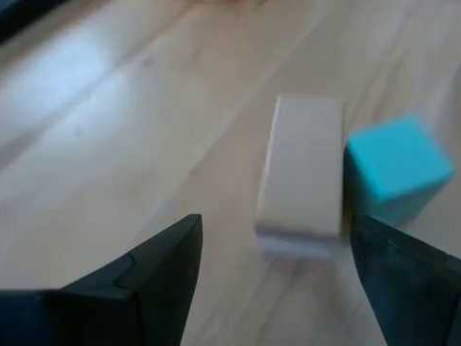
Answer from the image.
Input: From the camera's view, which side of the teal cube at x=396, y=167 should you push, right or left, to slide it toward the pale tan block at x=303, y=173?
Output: right
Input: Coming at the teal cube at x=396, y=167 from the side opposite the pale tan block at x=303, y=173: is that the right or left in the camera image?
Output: right
